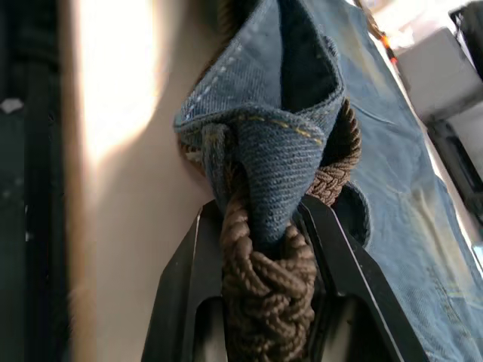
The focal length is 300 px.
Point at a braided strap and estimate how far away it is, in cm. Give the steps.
Location: (267, 293)
Edges: (223, 277), (316, 274)
Apparent size = sqrt((316 - 223)^2 + (277 - 274)^2) = 93 px
Actual size: about 1.8 cm
Depth = focal length * actual size / apparent size = 300 * 1.8 / 93 = 5.8 cm
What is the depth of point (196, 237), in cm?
6.9
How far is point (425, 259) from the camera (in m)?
0.284
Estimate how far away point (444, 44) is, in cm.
77.3
